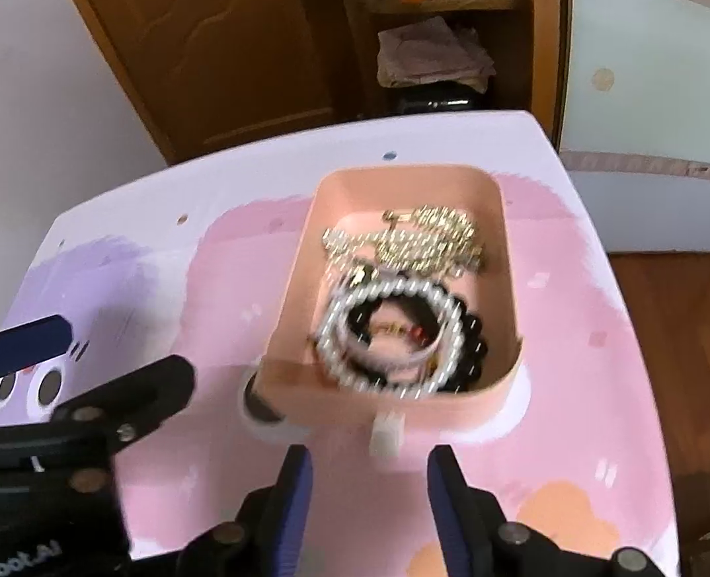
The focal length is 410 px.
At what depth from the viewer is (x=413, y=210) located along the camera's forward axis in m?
0.309

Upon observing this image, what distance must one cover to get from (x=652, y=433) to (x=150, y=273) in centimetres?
41.0

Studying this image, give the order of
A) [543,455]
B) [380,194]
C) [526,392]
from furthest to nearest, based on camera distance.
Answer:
[380,194]
[526,392]
[543,455]

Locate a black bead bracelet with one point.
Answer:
(474,347)

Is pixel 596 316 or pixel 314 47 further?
pixel 314 47

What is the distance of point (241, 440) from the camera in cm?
22.8

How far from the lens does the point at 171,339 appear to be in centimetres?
29.0

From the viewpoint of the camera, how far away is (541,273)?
25.7cm

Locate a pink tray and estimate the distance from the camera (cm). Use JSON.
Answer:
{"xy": [292, 306], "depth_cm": 23.6}

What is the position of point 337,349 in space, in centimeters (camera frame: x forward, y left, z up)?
(20.5, 0.9, -3.1)

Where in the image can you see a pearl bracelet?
(387, 291)

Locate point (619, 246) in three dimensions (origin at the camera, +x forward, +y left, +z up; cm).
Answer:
(99.7, -76.2, 15.2)

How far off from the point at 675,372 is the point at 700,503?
351mm

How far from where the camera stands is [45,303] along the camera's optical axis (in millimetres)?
374

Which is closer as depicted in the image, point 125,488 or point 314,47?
point 125,488

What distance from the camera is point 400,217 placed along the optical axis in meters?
0.308

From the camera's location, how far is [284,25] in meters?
1.114

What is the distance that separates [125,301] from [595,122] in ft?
2.903

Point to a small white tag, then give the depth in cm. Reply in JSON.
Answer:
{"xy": [387, 435], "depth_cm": 18.1}

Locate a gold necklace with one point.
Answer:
(424, 240)

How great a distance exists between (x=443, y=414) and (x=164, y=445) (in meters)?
0.184

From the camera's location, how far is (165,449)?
233 mm
